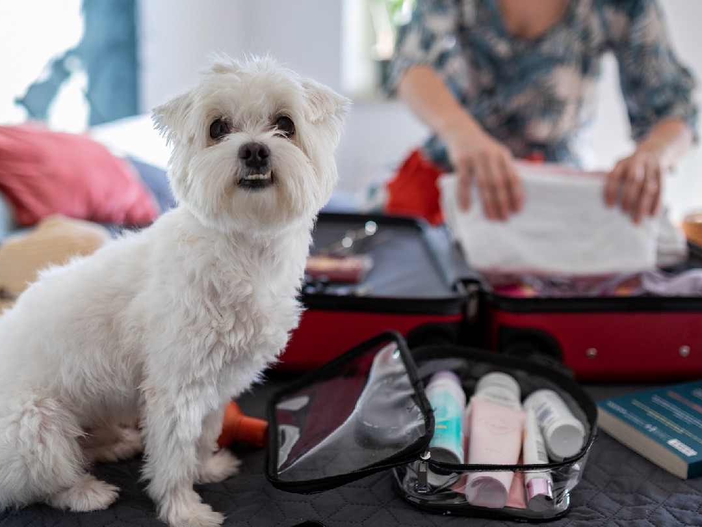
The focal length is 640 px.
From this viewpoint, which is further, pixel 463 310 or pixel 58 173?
pixel 58 173

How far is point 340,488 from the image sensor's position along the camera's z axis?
770 mm

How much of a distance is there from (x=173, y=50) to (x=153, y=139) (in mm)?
397

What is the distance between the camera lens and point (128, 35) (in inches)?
95.2

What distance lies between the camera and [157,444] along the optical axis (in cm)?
70

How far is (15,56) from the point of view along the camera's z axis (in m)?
1.81

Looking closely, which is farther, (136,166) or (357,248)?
(136,166)

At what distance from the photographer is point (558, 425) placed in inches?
31.5

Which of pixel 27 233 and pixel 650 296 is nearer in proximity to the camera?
pixel 650 296

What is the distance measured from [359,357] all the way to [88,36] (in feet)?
5.96

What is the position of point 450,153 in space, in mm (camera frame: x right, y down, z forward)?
(213, -239, 1397)

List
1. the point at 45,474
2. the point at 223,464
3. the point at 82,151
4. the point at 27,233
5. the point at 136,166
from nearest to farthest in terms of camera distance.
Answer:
the point at 45,474, the point at 223,464, the point at 27,233, the point at 82,151, the point at 136,166

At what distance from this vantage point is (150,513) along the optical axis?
0.71m

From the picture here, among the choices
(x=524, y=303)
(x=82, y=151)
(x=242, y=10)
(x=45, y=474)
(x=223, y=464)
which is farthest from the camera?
(x=242, y=10)

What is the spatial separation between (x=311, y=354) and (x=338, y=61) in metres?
2.57

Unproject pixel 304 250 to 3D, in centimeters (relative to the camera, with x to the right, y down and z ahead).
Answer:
(-6, -2, 77)

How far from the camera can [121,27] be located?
237 cm

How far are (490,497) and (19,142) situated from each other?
1429 millimetres

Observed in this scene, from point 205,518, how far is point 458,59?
124cm

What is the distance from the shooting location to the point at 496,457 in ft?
2.49

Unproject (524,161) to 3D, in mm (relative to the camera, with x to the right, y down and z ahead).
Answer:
(410, -242, 1536)

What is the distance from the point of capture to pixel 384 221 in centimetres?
153

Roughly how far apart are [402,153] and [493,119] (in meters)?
1.72
